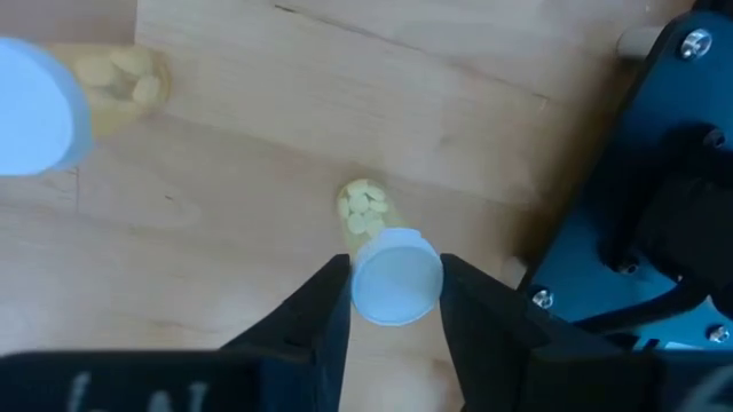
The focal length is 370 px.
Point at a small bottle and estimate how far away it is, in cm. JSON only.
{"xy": [395, 259], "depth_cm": 9.6}
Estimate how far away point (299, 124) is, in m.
0.140
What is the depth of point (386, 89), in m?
0.139
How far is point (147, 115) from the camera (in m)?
0.133
